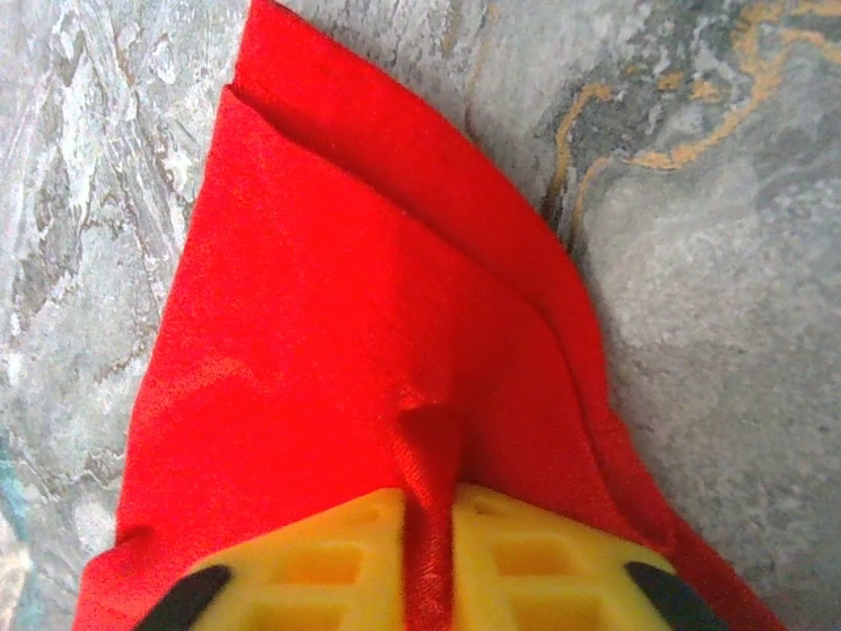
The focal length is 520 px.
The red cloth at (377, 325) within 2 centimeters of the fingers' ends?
no
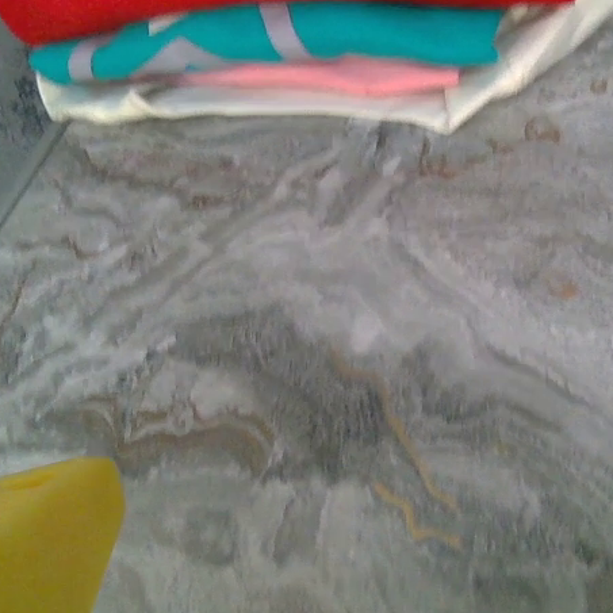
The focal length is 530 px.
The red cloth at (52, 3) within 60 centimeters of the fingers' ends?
yes
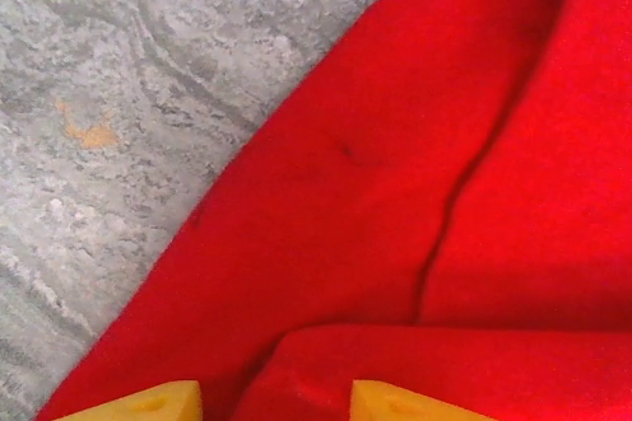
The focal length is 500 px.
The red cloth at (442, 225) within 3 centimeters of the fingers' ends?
no
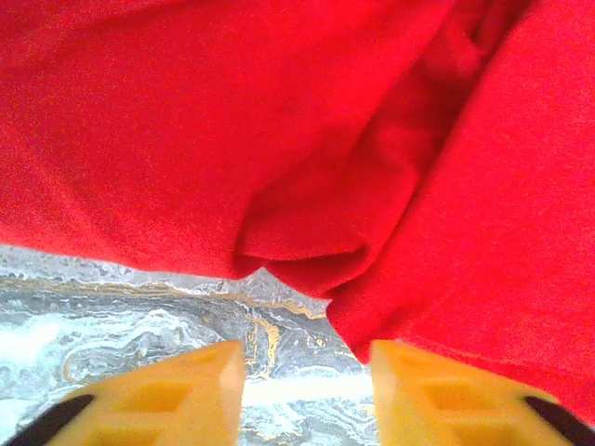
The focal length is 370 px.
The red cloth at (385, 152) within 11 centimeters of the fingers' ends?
yes
